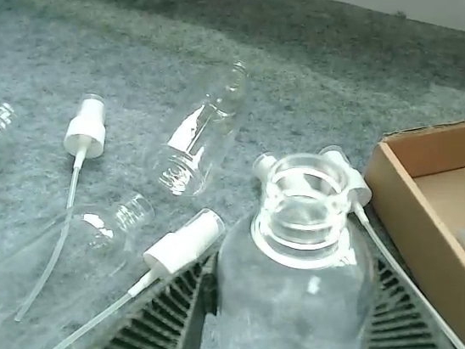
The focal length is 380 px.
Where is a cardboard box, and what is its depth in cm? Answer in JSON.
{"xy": [444, 179], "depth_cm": 24.8}
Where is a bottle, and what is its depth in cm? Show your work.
Location: (296, 268)
Endpoints: (218, 273), (373, 273)
Size in pixels = 373 − 218 = 155 px
Real size ≈ 4.5 cm
Depth = focal length × real size ÷ size in pixels = 380 × 4.5 ÷ 155 = 11.0 cm
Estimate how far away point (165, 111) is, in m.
0.277
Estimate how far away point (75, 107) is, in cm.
27.4
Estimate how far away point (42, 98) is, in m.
0.277
